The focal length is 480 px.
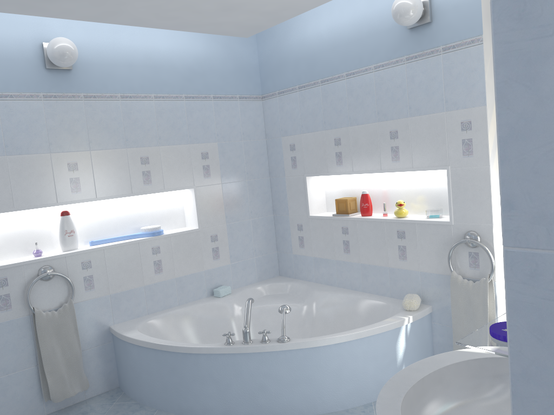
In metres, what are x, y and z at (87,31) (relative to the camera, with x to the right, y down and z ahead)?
(-1.27, -1.18, 3.21)

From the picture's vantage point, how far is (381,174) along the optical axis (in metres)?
3.51

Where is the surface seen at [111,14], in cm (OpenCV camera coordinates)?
(-95, -110, 274)

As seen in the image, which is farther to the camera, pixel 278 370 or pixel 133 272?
pixel 133 272

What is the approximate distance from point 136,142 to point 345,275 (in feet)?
6.04

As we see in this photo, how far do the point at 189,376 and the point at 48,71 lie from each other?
2.11 meters

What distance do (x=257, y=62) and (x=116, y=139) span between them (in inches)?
57.1

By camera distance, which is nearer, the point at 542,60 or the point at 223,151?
the point at 542,60

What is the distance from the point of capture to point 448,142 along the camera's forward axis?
9.38ft

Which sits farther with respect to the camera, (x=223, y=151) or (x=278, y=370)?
(x=223, y=151)

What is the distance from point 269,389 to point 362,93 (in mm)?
2010

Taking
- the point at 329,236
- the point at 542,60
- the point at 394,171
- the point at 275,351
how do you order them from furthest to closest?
the point at 329,236 > the point at 394,171 > the point at 275,351 > the point at 542,60

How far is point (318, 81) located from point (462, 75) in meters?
1.16

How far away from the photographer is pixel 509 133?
2.08 feet

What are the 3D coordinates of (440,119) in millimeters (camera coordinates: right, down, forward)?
(980, -530, 2874)

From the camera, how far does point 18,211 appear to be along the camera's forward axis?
3136 millimetres

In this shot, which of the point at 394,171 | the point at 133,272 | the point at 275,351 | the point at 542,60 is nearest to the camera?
the point at 542,60

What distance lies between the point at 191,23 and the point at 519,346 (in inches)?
114

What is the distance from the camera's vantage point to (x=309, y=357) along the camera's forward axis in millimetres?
2737

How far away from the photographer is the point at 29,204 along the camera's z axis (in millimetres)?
3005

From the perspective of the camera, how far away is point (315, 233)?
3861 millimetres

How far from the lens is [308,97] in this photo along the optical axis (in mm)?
3708

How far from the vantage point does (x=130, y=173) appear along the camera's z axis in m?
3.42
